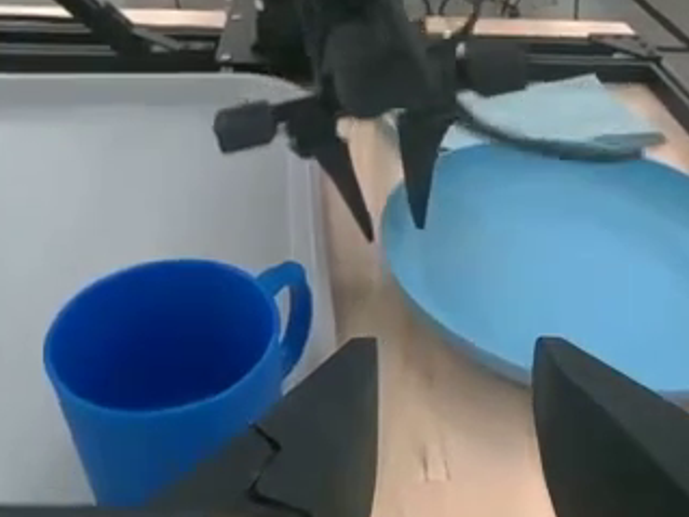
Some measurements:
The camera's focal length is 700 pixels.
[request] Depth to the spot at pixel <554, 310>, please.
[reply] Roughly 42.2 cm from the viewpoint.
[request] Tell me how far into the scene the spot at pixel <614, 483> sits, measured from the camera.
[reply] Around 7.5 cm.
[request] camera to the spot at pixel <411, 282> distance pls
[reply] 41.7 cm, roughly.
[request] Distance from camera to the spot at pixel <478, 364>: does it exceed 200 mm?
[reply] yep
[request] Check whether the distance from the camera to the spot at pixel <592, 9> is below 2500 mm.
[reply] nope
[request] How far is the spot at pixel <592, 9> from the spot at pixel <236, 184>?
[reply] ~339.9 cm
